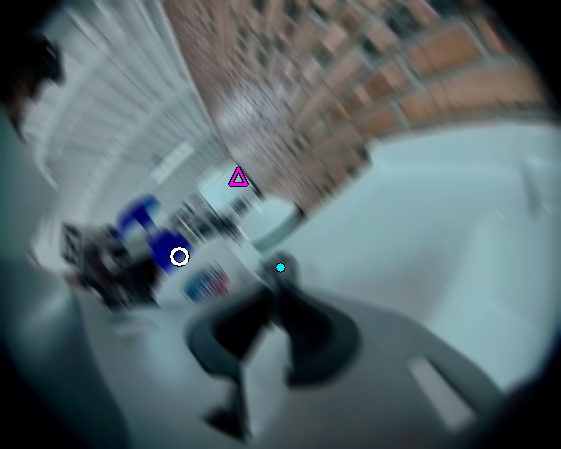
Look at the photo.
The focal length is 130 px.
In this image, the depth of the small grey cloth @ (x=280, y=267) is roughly 0.1 m.
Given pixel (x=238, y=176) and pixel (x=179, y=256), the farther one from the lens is pixel (x=238, y=176).
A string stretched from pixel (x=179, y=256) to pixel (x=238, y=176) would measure 3.0 m.
